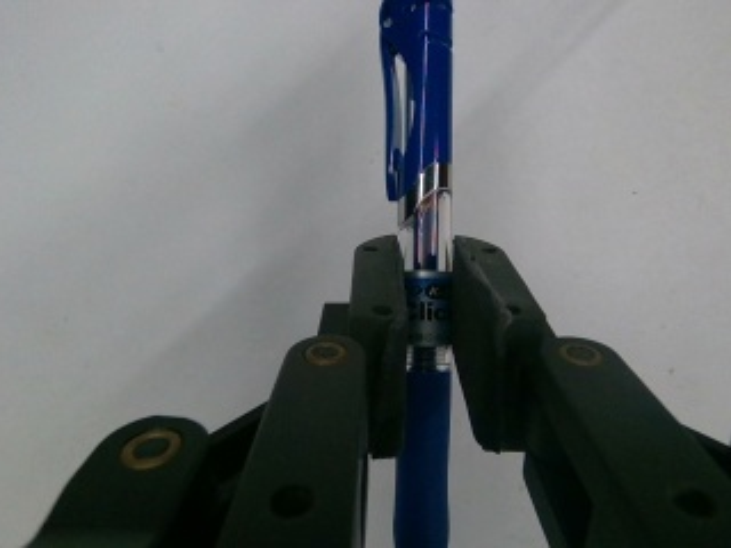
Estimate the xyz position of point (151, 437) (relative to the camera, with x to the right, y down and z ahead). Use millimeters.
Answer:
(-26, 20, 62)

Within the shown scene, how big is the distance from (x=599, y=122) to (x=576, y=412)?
0.139 metres

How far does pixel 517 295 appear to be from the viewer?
0.265 ft

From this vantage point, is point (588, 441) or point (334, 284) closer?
point (588, 441)

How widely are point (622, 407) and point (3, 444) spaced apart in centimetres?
17.2

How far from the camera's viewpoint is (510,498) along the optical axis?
155 millimetres

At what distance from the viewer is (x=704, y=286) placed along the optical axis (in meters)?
0.163

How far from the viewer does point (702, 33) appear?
17.2 centimetres

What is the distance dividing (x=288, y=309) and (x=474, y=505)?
85 millimetres

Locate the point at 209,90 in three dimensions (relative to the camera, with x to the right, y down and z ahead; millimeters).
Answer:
(-51, -60, 165)

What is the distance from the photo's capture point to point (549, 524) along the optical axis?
69 mm

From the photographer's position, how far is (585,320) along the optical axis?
0.160m

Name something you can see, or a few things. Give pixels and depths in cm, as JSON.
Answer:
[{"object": "blue pen", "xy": [423, 172], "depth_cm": 9.1}]

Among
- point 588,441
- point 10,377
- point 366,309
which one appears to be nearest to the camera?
point 588,441

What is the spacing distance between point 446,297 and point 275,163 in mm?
91

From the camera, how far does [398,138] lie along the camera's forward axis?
97 millimetres

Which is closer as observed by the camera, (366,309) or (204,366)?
(366,309)

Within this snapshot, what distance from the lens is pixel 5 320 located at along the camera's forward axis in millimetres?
157
